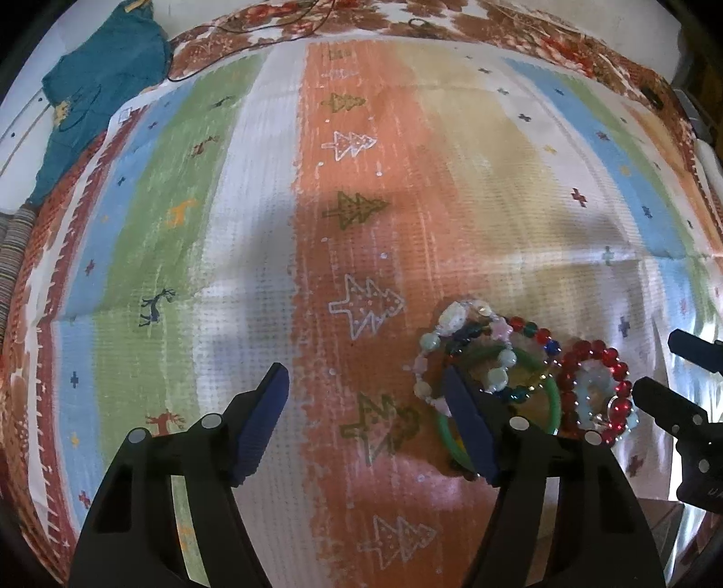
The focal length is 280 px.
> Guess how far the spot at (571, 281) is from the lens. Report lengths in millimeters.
153mm from the camera.
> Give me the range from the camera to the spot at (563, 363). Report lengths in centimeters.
It's roughly 13.7cm from the lens.
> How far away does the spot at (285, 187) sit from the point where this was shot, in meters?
Approximately 0.182m.
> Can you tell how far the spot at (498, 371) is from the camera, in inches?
Maybe 5.0in.
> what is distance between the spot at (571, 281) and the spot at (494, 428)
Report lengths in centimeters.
approx 14.3cm
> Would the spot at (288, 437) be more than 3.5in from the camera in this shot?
yes
